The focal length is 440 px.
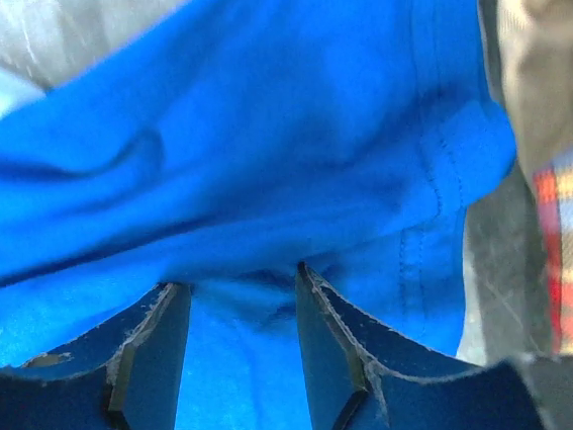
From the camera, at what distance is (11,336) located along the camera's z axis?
14.3 centimetres

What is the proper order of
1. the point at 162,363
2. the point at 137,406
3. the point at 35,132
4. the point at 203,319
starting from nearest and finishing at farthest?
the point at 137,406 → the point at 162,363 → the point at 35,132 → the point at 203,319

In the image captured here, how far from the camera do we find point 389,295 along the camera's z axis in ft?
0.517

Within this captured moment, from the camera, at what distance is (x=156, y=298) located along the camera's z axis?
109mm

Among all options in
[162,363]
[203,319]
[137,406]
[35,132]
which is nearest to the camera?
[137,406]

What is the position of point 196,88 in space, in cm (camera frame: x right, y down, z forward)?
(-2.9, -4.0, 13.8)

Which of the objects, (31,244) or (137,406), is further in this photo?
(31,244)

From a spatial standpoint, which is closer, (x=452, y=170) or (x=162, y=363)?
(x=162, y=363)

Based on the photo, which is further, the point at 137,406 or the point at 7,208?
the point at 7,208

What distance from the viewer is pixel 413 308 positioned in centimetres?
15.8

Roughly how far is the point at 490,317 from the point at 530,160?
57 millimetres

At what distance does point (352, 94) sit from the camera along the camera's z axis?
14.2cm

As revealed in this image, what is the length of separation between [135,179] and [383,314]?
3.85 inches

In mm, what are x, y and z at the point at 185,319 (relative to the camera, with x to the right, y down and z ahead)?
(-30, 31, 125)

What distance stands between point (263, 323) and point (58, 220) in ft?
0.261

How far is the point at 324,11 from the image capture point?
13.7 centimetres

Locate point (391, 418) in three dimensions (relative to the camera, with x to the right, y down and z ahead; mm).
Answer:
(12, 24, 52)

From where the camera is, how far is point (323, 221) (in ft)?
0.479

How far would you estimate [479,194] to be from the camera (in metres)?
0.149

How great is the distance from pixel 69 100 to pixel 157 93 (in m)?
0.027

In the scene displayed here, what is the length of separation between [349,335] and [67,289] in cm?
10.1

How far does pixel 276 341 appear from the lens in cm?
16.0

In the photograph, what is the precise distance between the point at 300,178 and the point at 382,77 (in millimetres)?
41
